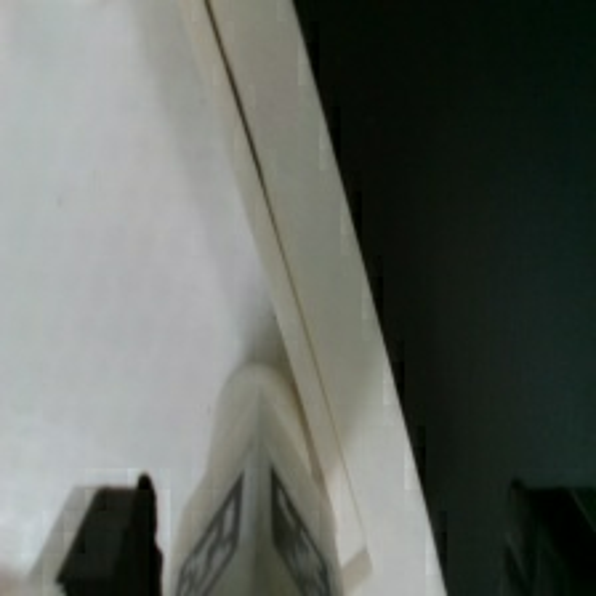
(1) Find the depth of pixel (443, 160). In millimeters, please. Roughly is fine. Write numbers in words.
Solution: One hundred fifty-seven millimetres.
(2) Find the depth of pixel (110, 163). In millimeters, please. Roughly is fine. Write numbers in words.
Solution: One hundred forty millimetres.
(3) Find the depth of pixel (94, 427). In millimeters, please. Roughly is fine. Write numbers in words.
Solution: One hundred forty-six millimetres.
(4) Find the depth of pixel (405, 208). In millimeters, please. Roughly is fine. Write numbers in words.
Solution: One hundred fifty-six millimetres.
